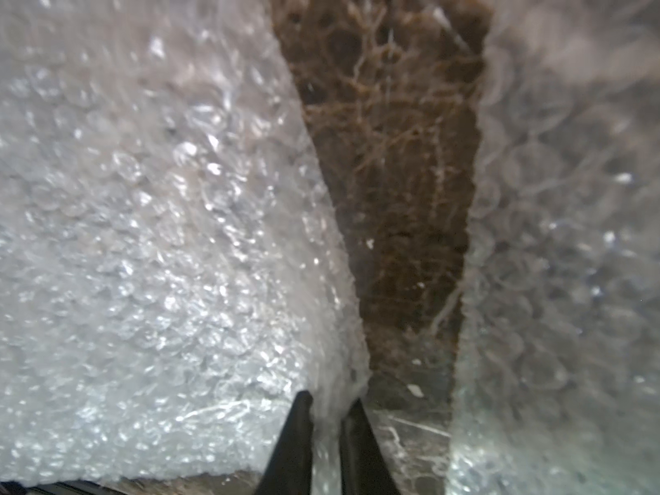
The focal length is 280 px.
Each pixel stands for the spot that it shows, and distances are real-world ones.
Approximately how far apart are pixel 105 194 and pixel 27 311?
0.223 feet

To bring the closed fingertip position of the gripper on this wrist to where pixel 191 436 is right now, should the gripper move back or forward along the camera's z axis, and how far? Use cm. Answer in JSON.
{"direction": "forward", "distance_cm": 2.4}

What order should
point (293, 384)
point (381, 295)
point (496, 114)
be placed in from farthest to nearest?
point (293, 384) > point (381, 295) > point (496, 114)

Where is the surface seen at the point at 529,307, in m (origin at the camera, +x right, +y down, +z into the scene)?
(0.048, 0.014, 0.067)

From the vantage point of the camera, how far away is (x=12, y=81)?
0.07 m

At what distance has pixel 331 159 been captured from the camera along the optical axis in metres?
0.07

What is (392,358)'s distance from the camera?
8.7cm

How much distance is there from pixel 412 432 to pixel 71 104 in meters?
0.14

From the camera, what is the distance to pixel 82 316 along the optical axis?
0.336 feet

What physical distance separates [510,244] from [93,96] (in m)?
0.11

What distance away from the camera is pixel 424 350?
8.3cm

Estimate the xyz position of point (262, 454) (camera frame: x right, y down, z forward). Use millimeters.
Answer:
(-28, 82, 117)

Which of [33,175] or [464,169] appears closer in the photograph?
[464,169]

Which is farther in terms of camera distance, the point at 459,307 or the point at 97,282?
the point at 97,282

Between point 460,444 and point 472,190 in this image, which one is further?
point 460,444

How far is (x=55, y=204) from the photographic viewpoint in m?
0.09

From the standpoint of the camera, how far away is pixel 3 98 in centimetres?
7.6

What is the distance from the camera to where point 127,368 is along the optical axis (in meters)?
0.11

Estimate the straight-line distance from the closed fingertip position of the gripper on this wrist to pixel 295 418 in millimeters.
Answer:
21

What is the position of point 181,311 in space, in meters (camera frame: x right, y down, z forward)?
(-0.051, 0.020, 0.094)

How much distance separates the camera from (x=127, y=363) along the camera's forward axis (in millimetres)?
107

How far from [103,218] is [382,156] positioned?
0.282 feet

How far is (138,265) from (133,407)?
0.07 meters

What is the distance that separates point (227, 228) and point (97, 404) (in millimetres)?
108

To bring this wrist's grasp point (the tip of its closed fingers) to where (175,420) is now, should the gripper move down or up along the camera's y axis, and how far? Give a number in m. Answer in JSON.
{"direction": "down", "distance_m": 0.018}

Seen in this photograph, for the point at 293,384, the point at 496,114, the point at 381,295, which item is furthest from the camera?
the point at 293,384

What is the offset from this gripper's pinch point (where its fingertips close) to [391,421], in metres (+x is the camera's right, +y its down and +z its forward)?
(0.022, 0.007, 0.003)
